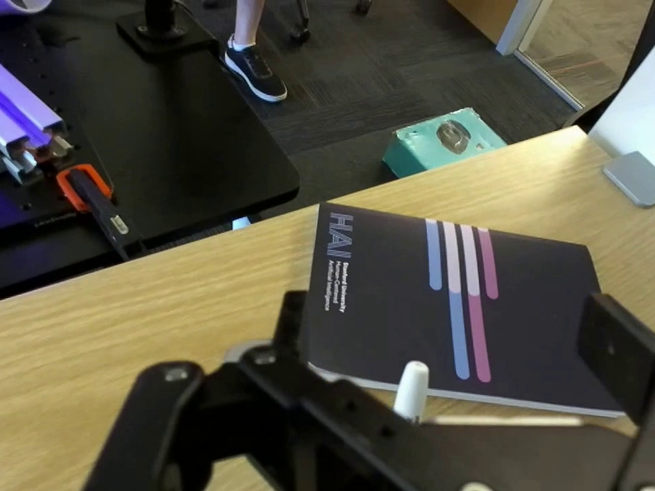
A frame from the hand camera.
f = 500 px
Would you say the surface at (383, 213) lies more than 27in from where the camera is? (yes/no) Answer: no
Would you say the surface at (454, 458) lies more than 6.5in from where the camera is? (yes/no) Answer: no
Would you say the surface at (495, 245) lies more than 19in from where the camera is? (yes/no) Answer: no
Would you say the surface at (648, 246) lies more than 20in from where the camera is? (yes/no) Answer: no
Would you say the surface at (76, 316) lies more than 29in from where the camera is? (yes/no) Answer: no
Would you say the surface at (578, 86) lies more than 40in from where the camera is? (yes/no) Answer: yes
